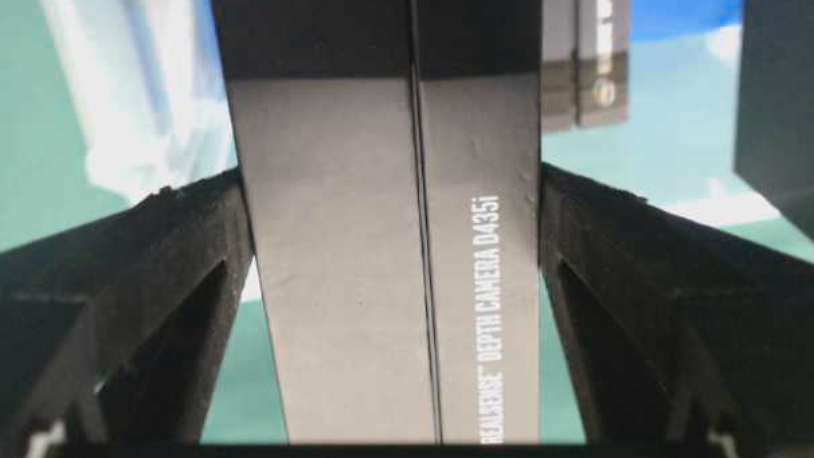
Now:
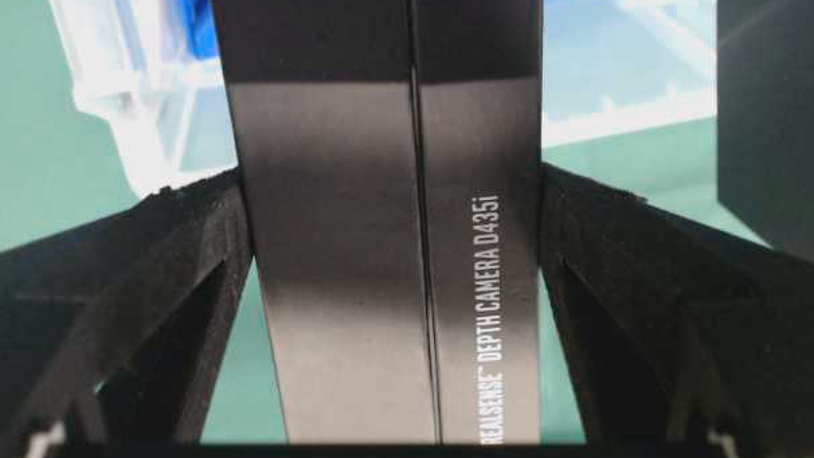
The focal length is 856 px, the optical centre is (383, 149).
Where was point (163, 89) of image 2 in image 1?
[193, 146]
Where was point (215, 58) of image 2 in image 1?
hidden
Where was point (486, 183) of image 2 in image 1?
moved
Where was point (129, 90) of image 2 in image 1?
[155, 161]
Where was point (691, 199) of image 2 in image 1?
hidden
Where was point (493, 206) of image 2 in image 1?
moved
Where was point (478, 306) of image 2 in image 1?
moved
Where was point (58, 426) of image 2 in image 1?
on the gripper
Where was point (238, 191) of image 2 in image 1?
on the gripper
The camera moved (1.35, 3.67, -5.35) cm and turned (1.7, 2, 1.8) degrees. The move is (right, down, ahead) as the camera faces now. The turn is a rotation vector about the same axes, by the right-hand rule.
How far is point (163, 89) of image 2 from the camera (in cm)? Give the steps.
In image 1: (193, 146)
Lens distortion: small
Without the rotation = (193, 146) rotated by (-1.7, -2, -1.8) degrees = (162, 178)
Disparity in y = 178 - 89 = 89 px
Pixels from centre = 178 - 149 = 29 px
Depth = (focal length * move down - pixels from centre * move ahead) / disparity = (856 * 3.67 - 29 * (-5.35)) / 89 = (3141.52 - (-155.15)) / 89 = 3296.67 / 89 = 37.0 cm
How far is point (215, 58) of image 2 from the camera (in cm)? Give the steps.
In image 1: hidden, so can't triangulate
Estimated depth ≈ 47.0 cm
